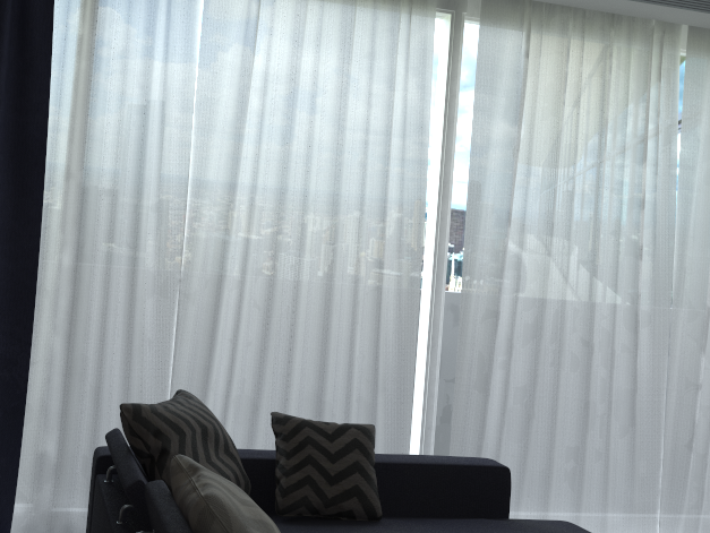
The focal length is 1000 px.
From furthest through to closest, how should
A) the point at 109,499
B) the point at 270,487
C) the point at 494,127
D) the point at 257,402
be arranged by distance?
the point at 494,127, the point at 257,402, the point at 270,487, the point at 109,499

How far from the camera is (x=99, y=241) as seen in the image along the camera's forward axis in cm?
421

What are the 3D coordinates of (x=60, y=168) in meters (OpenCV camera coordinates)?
(-1.24, -0.42, 4.15)

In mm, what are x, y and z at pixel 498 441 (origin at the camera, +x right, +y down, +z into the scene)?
(659, 805, 4711)

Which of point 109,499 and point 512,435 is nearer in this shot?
point 109,499

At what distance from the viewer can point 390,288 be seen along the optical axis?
4621 millimetres

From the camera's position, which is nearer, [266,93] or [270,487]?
[270,487]

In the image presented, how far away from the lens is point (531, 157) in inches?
187

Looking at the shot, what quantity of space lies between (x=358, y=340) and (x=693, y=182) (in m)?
1.87

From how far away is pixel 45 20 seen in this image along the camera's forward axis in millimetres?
4029

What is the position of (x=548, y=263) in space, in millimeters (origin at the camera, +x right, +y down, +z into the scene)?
(903, -19, 4743)

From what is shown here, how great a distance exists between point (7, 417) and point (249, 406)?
40.0 inches

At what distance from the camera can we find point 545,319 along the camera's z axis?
15.7 ft

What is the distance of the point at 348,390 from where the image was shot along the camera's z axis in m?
4.53

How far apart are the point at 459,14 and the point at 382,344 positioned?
5.29 ft

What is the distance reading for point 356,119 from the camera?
180 inches

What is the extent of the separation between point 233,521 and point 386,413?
2.35 m

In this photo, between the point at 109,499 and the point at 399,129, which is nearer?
the point at 109,499

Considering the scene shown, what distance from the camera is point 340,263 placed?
4554 millimetres

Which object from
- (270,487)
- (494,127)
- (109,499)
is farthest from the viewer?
(494,127)

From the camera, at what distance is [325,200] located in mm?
4492

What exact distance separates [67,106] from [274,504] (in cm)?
185

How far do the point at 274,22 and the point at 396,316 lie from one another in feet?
4.73
